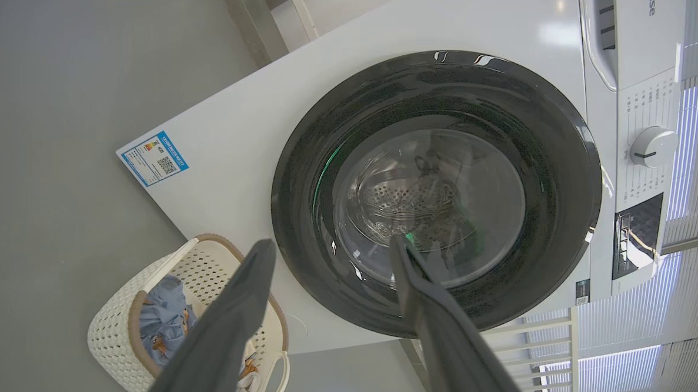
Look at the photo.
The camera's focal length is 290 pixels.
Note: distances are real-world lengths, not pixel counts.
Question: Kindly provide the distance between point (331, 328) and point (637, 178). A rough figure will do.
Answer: About 23 in apart.

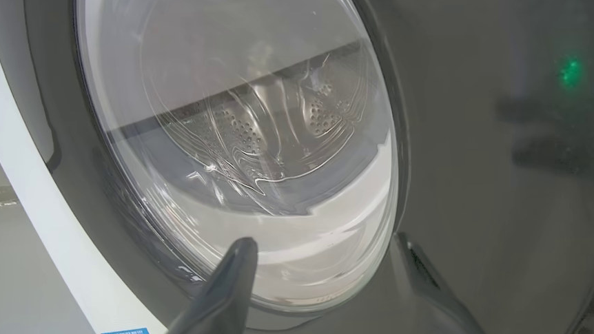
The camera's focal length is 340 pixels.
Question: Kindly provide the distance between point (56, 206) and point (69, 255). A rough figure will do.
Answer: About 3 in apart.

